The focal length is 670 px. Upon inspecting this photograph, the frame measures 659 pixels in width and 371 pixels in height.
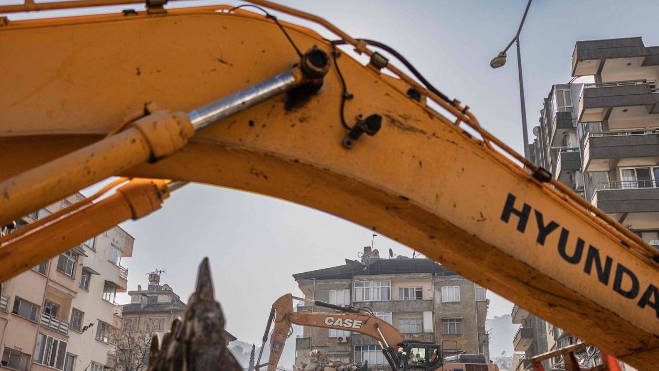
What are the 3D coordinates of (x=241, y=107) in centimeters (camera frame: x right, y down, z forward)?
(-46, -41, 354)

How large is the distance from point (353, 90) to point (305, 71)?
1.31ft

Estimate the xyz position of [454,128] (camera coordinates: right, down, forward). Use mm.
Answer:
(788, -358, 4213)

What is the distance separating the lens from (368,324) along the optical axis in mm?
30050

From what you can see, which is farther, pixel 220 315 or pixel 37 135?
pixel 37 135

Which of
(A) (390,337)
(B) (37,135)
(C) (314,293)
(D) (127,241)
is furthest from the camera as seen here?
(C) (314,293)

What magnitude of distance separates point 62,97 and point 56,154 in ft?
1.01

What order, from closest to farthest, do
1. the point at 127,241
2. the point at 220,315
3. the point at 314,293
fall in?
the point at 220,315 → the point at 127,241 → the point at 314,293

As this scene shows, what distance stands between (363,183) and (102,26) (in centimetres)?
172

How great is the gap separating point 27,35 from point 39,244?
1.25 m

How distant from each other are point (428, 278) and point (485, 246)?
51821 millimetres

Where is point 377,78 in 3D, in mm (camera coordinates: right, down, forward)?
(291, -654, 4113)

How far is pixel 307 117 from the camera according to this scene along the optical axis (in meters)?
3.80

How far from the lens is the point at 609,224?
15.8ft

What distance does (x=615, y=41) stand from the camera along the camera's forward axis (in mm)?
34159

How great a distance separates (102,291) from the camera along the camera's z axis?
39.2m

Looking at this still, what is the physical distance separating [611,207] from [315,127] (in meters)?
30.5

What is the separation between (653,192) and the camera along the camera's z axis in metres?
30.8

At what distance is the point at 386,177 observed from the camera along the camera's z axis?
3.86m

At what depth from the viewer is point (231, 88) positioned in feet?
12.5

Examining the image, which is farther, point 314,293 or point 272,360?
point 314,293

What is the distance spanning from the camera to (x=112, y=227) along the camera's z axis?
4521 mm

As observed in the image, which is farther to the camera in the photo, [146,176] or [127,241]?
[127,241]
